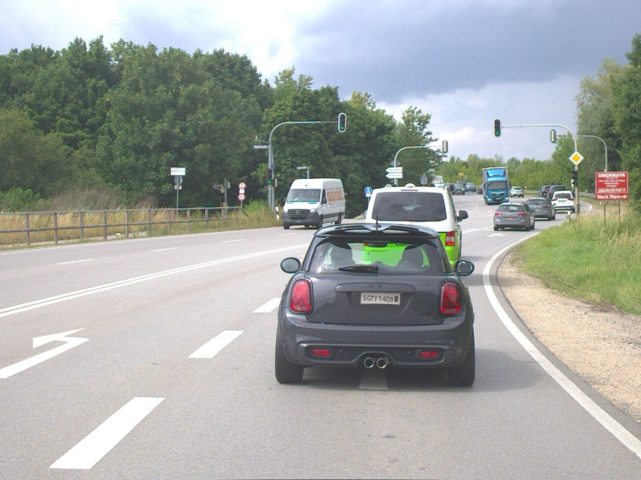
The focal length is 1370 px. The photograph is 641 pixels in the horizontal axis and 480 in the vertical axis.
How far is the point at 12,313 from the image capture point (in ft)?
62.7

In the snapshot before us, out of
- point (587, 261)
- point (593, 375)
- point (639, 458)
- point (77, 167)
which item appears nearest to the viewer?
point (639, 458)

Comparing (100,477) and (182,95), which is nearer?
(100,477)

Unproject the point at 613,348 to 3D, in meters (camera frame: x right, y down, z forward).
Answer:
(3.46, 1.27, 16.16)

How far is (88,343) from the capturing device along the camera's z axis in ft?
50.0

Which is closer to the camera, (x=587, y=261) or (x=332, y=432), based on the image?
(x=332, y=432)

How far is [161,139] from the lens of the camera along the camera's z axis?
77.4 m

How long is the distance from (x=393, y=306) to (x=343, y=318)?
0.44 m

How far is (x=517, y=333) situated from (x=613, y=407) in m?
6.29

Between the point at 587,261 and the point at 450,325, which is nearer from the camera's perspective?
the point at 450,325

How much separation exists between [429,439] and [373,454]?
2.29 ft

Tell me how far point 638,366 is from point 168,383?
17.2 feet

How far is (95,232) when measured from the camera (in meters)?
52.2

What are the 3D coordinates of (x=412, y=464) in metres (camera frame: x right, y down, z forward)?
(0.57, 1.38, 8.49)

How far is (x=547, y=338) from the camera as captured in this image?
1672cm

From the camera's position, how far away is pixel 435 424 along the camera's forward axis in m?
9.96

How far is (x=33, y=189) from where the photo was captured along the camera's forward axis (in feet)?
212

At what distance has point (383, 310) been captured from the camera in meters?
11.3

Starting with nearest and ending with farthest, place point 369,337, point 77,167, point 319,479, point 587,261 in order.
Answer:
point 319,479
point 369,337
point 587,261
point 77,167

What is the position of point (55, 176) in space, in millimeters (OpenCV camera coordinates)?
(-13848, -3301, 71635)

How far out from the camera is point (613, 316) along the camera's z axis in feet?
67.7

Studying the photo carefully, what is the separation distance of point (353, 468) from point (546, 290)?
59.0ft

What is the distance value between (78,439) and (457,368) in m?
3.43
